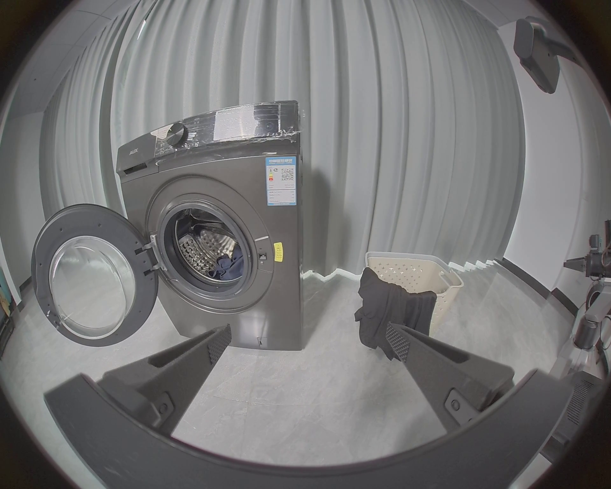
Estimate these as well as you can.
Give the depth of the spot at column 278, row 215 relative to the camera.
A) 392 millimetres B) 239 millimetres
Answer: A
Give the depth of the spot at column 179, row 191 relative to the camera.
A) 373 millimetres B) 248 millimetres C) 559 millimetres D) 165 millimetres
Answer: A
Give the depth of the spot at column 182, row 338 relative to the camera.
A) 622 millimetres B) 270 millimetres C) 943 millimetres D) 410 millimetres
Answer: A
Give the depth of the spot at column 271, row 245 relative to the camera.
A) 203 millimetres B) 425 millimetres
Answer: B
